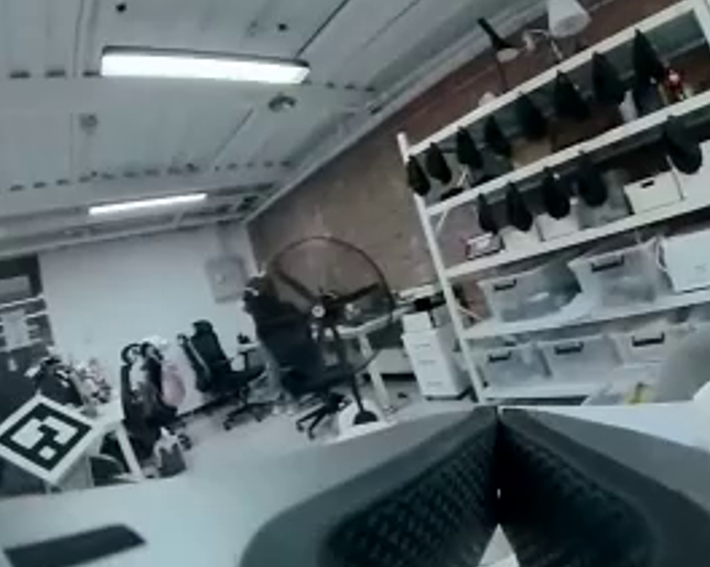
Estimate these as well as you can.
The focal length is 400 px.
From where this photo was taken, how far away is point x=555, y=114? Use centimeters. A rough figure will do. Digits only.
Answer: 191
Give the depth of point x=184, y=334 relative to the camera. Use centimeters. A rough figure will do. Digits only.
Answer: 582
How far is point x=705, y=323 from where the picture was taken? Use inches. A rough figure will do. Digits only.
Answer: 54
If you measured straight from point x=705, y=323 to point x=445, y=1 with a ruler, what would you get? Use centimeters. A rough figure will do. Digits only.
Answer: 282
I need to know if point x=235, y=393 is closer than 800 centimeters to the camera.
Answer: yes
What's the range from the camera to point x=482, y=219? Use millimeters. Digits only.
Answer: 2331
